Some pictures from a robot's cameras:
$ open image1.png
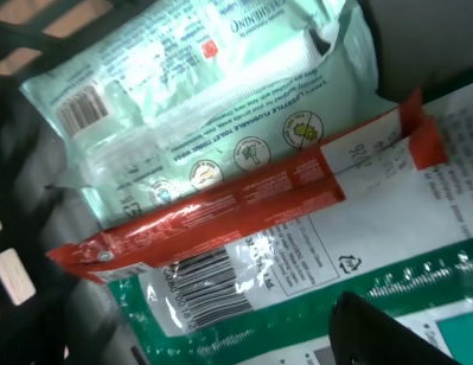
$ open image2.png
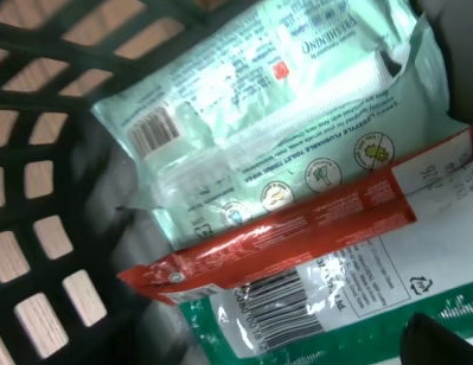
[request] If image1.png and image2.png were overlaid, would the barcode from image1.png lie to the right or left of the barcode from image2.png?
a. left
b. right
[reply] a
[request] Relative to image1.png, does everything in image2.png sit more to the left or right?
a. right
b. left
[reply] a
